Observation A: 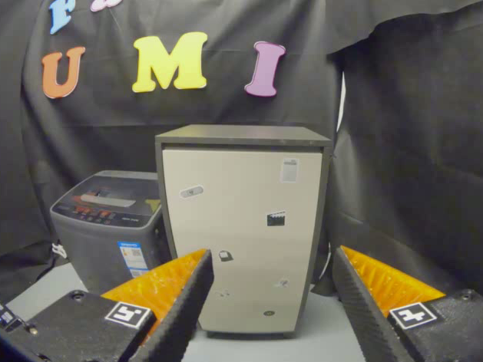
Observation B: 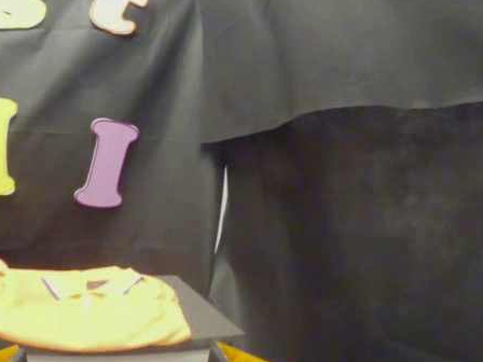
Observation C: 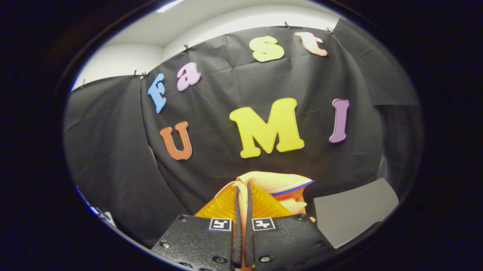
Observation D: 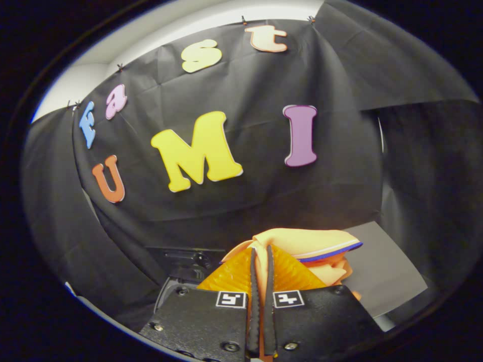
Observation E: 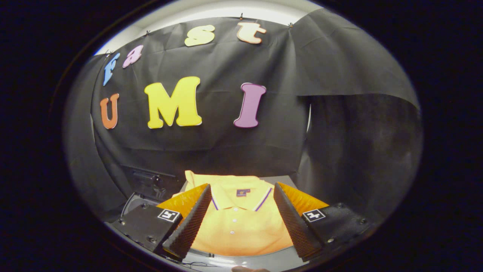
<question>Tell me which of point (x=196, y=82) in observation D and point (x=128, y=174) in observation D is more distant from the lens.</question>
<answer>point (x=128, y=174) in observation D</answer>
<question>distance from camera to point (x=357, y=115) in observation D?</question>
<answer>486 mm</answer>
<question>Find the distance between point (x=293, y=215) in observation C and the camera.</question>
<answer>64 mm</answer>
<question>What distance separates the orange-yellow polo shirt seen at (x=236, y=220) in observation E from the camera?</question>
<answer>199 mm</answer>
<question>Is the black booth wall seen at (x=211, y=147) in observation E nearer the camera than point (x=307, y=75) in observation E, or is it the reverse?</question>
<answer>point (x=307, y=75) in observation E</answer>
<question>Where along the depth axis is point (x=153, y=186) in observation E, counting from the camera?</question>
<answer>371 mm</answer>
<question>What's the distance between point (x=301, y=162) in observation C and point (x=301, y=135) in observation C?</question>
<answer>185 mm</answer>
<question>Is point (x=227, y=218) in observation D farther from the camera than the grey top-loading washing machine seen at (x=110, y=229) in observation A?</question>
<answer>yes</answer>
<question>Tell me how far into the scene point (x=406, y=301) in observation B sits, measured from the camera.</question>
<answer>550 mm</answer>
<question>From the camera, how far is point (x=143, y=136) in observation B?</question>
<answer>998 mm</answer>
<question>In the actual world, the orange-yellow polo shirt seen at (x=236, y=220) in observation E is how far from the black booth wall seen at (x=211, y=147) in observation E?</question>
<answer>539 mm</answer>
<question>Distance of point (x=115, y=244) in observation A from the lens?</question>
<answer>530 mm</answer>
